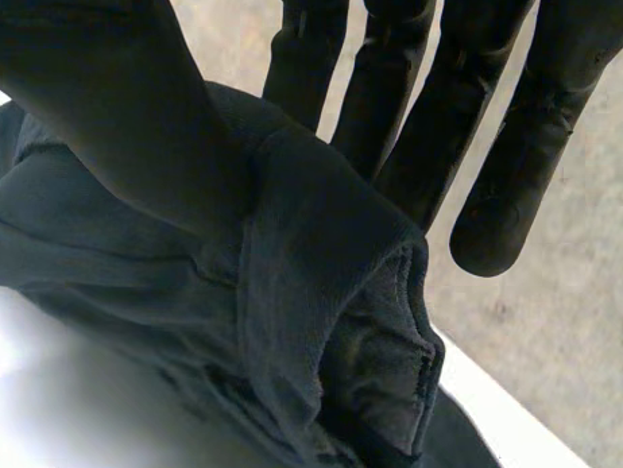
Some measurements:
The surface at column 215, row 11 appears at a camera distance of 84.7 cm.
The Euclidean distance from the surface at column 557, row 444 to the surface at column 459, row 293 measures 21.5 cm.
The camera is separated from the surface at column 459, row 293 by 68.5 cm.
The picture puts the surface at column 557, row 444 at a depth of 62.0 cm.
